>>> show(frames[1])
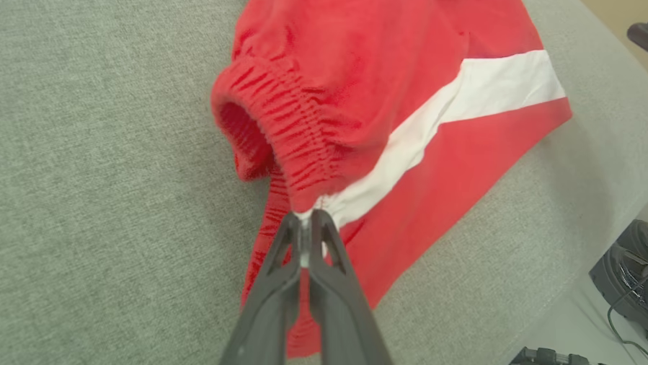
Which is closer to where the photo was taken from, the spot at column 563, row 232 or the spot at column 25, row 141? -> spot at column 25, row 141
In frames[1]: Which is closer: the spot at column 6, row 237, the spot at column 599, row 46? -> spot at column 6, row 237
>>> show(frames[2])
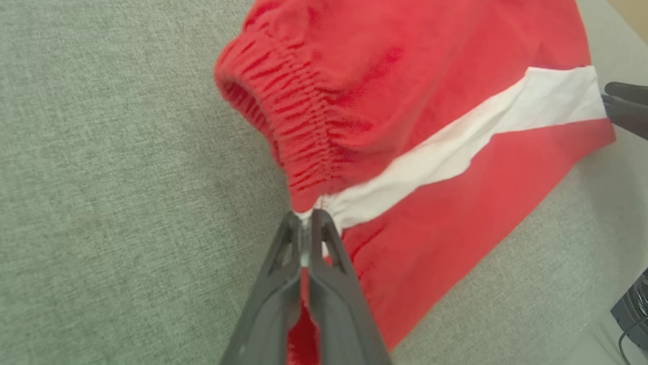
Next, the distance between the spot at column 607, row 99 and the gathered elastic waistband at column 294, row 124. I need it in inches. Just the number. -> 10.7
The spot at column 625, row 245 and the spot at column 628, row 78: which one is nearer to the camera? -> spot at column 625, row 245
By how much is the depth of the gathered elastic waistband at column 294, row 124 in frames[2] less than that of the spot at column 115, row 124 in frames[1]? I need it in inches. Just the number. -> 1.8
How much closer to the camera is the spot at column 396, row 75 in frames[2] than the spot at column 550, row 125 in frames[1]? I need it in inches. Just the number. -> 6.1
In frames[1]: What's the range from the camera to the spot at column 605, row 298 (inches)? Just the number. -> 31.6
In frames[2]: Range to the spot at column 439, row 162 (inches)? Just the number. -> 6.7
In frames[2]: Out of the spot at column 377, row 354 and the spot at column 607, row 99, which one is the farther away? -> spot at column 607, row 99
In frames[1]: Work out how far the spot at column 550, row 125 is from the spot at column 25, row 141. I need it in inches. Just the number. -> 13.2
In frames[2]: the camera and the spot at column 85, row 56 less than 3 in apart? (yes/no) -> No
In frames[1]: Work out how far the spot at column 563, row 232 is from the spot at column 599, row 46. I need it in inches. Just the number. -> 11.9
